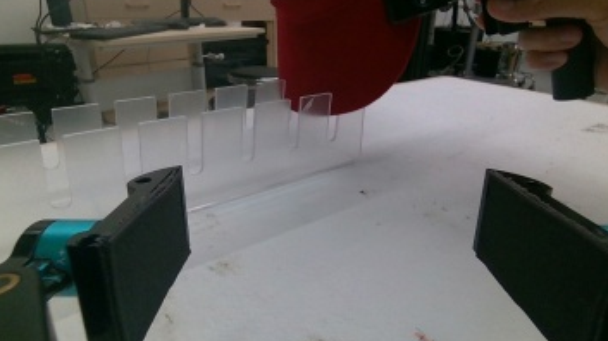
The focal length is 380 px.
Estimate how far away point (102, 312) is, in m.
0.07
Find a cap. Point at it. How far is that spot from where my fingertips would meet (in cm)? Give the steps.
Where the fingertips would meet: pixel (326, 195), depth ≈ 11.4 cm
Cap: pixel (343, 49), depth ≈ 28.1 cm
Forward = object depth − fingertip depth = 28.1 − 11.4 = 16.7 cm
Right of the fingertips ≈ 2.7 cm
Down from the fingertips ≈ -9.9 cm
Total distance = √(forward² + right² + down²) = √(16.7² + 2.7² + (-9.9)²) = 19.6 cm
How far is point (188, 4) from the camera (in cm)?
193.6
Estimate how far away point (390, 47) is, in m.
0.28
